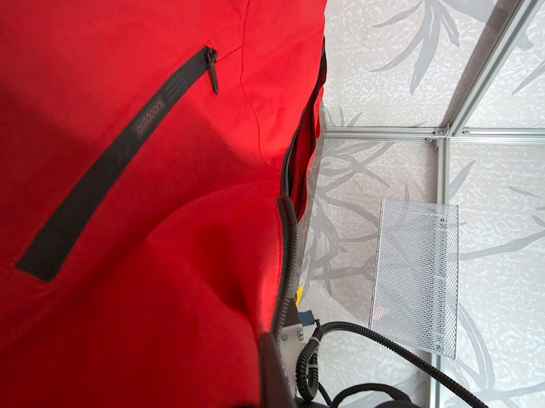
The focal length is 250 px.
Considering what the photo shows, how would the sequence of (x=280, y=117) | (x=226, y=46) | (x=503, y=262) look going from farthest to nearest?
(x=503, y=262) > (x=280, y=117) > (x=226, y=46)

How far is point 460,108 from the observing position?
2.395ft

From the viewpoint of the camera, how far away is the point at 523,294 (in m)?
0.677

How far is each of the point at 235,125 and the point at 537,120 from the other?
934 millimetres

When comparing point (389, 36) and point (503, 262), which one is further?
point (503, 262)

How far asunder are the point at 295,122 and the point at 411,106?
0.626 m

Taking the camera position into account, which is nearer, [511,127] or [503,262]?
[503,262]

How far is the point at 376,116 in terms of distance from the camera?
2.797 ft

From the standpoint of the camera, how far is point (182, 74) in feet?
0.492

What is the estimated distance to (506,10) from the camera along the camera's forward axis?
519 mm

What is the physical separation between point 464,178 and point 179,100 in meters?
0.912

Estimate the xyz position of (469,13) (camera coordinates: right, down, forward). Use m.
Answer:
(0.399, -0.364, 0.534)

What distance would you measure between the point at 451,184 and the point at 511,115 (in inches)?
8.55

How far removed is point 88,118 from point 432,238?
33.30 inches

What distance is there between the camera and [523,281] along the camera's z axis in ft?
2.252

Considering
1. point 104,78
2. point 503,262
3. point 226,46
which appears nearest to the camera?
point 104,78

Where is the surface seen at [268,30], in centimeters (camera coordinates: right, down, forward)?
(-0.5, -14.8, 22.8)

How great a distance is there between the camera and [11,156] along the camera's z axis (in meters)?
0.080

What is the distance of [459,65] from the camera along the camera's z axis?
2.098ft

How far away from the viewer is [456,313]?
0.695 m

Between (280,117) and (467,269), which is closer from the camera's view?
(280,117)

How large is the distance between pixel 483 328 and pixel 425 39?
68.4cm

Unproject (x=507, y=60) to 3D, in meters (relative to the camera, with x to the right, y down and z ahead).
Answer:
(0.535, -0.308, 0.608)
